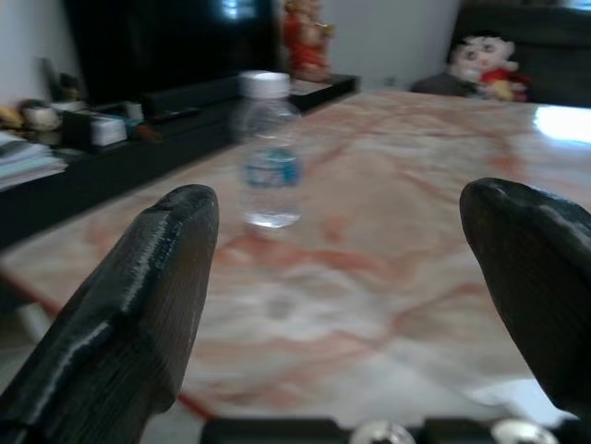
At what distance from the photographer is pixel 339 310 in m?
0.256

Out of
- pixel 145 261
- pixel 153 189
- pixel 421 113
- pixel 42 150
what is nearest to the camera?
pixel 145 261

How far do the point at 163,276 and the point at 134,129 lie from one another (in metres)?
1.126

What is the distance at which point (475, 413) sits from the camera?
0.618 feet

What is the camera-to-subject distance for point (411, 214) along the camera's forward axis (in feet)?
1.209

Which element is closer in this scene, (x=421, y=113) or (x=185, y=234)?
(x=185, y=234)

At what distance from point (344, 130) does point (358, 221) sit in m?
0.298

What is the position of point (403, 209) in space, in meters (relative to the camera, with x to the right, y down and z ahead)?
(0.110, -0.009, 0.377)

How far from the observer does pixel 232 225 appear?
0.358m

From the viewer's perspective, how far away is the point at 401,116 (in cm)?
70.9

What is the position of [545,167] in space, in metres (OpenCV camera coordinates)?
(0.311, -0.063, 0.462)

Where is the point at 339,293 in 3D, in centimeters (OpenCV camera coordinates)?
(3.3, 5.4, 27.0)

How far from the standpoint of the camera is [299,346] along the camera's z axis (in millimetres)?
230

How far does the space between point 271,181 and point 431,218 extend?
0.521 feet

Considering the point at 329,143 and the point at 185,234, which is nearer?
the point at 185,234

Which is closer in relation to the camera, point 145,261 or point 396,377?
point 145,261

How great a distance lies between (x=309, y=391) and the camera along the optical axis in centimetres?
20.3

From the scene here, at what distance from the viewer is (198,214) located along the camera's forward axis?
82mm

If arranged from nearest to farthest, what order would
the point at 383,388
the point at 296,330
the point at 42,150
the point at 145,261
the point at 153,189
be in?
1. the point at 145,261
2. the point at 383,388
3. the point at 296,330
4. the point at 153,189
5. the point at 42,150

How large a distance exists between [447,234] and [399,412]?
18.6cm

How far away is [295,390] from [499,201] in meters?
0.162

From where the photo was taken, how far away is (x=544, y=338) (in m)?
0.071

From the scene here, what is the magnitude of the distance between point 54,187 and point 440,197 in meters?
0.906
